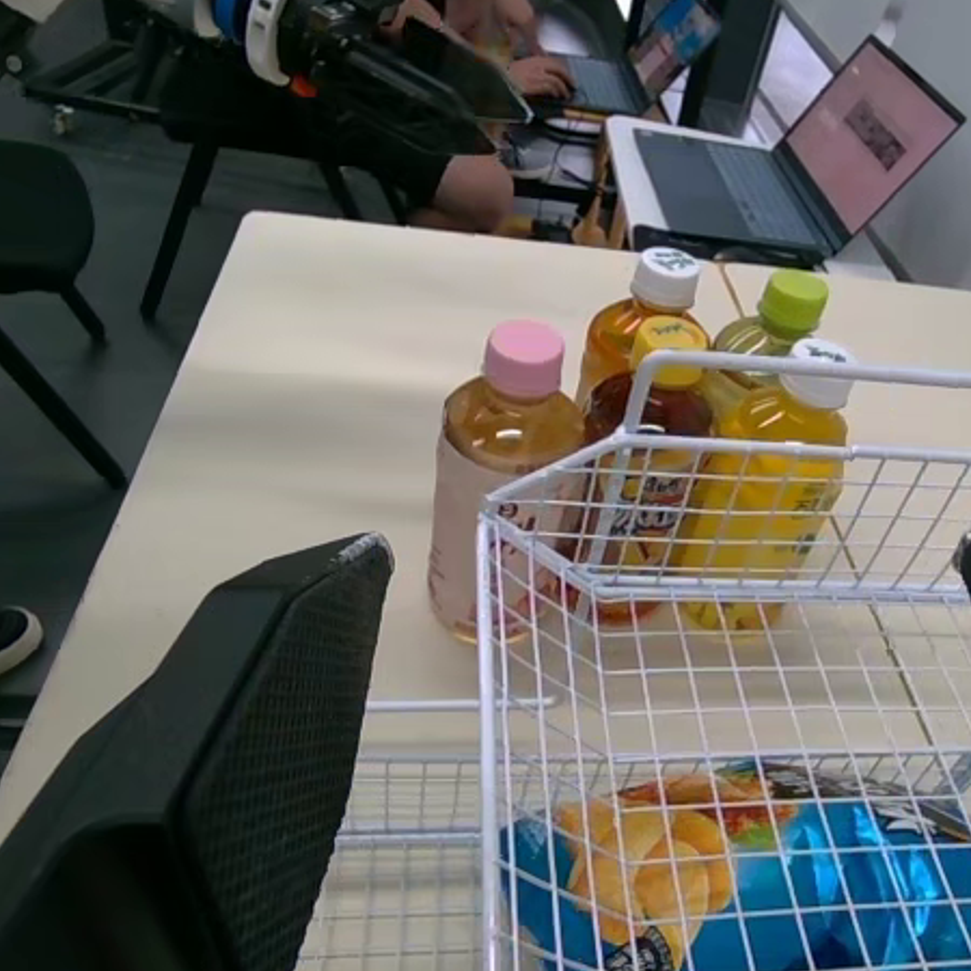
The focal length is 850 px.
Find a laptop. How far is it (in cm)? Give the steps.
Position in the image: (797, 197)
Endpoints: (668, 221), (952, 106)
Size in pixels = √((952 - 668)² + (221 - 106)²) = 306 px
Actual size ≈ 41.5 cm
Depth = focal length × actual size / size in pixels = 850 × 41.5 / 306 = 115.3 cm
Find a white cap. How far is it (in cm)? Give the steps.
Position in the image: (667, 272)
Endpoints: (636, 268), (696, 288)
Size in pixels = √((696 - 636)² + (288 - 268)²) = 63 px
Actual size ≈ 3.0 cm
Depth = focal length × actual size / size in pixels = 850 × 3.0 / 63 = 40.5 cm
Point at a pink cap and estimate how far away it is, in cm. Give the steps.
Position in the image: (523, 357)
Endpoints: (487, 354), (562, 363)
Size in pixels = √((562 - 487)² + (363 - 354)²) = 76 px
Actual size ≈ 3.0 cm
Depth = focal length × actual size / size in pixels = 850 × 3.0 / 76 = 33.6 cm
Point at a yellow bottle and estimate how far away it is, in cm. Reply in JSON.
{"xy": [745, 540], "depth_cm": 37.1}
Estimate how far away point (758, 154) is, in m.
1.382
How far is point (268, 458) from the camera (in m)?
0.476
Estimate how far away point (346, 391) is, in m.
0.532
